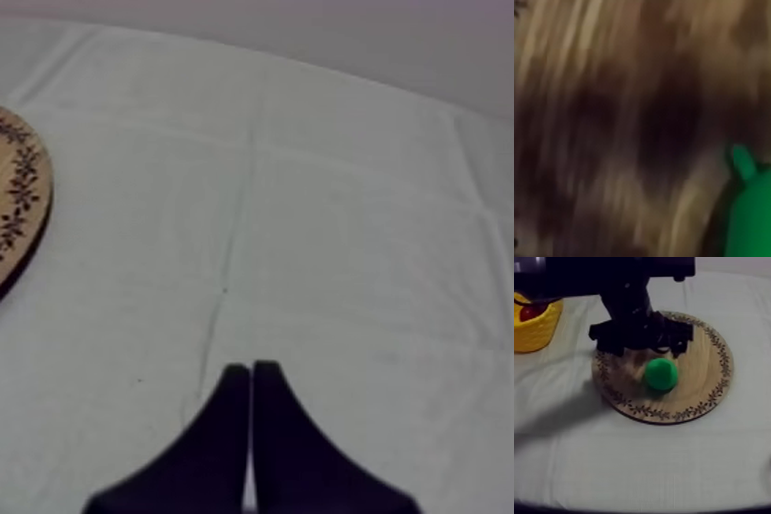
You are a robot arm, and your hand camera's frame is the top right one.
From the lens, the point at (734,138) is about 23.8 cm away.
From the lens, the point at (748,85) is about 24.1 cm away.
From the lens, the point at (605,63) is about 24.7 cm away.
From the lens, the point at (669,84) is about 24.4 cm away.
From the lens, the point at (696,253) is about 23.4 cm away.
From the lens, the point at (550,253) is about 23.6 cm away.
